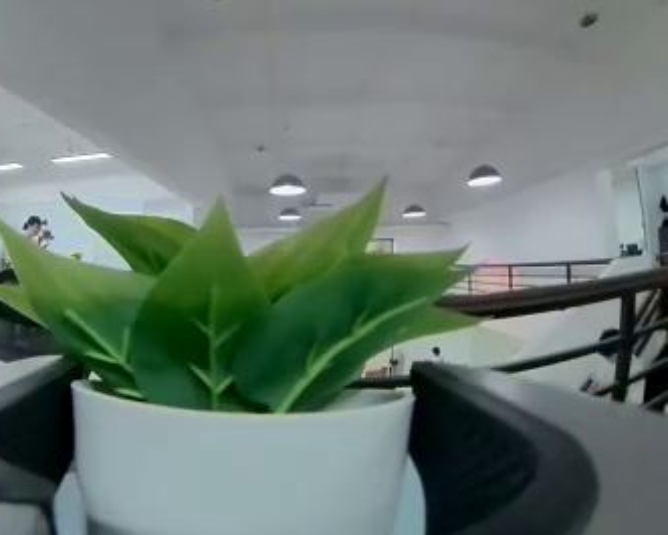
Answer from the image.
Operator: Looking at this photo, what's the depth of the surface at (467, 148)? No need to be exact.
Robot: 607cm or so.
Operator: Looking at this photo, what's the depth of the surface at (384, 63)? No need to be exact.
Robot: 355cm or so.
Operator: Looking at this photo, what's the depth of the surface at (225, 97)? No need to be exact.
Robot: 388cm or so.
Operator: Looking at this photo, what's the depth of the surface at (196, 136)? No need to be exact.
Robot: 422cm or so.
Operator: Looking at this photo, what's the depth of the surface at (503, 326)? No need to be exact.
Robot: 624cm or so.
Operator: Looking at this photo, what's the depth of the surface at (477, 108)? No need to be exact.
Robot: 463cm or so.
